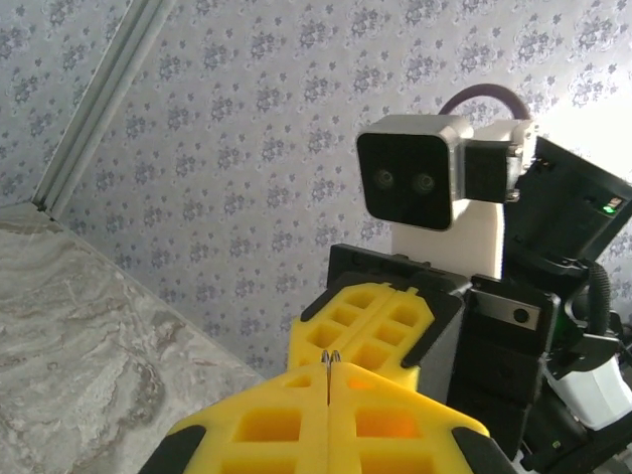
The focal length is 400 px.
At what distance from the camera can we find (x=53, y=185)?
777 millimetres

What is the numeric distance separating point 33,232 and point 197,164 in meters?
0.307

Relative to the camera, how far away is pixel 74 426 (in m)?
0.495

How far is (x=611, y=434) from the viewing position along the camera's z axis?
0.384 metres

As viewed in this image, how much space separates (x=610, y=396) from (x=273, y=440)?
427mm

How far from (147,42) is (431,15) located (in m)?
0.482

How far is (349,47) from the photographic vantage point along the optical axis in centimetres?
64.8

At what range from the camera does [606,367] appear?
346 mm

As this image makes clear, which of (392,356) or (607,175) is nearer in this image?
(392,356)

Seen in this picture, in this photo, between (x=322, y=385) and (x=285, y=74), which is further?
(x=285, y=74)

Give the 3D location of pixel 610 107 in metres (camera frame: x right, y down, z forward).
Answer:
(0.467, -0.206, 0.612)

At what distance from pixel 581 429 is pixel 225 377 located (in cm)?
54.6

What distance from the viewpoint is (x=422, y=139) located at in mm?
146

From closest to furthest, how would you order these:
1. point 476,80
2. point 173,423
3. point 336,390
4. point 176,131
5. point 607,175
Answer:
point 336,390 < point 607,175 < point 173,423 < point 476,80 < point 176,131

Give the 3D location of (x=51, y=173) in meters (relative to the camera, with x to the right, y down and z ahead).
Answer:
(-0.509, -0.122, 0.761)

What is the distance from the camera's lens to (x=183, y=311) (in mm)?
845

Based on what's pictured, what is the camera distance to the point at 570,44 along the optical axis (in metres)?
0.596

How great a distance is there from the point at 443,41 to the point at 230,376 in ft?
2.239

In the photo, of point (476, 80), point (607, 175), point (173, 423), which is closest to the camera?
point (607, 175)

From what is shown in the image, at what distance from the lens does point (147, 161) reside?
0.760 meters

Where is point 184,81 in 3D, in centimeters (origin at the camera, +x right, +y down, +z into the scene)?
(-23.4, -27.9, 70.5)

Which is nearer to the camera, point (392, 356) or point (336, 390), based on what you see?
point (336, 390)

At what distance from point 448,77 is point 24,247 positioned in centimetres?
75.4
